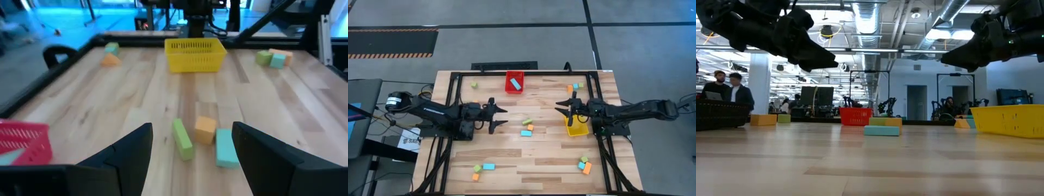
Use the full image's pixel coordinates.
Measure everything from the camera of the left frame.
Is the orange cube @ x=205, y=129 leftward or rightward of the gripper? Right.
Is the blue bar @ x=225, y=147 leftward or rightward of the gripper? Right.
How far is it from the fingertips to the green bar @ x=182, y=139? About 0.150 m.
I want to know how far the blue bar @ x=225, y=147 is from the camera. About 0.257 m.
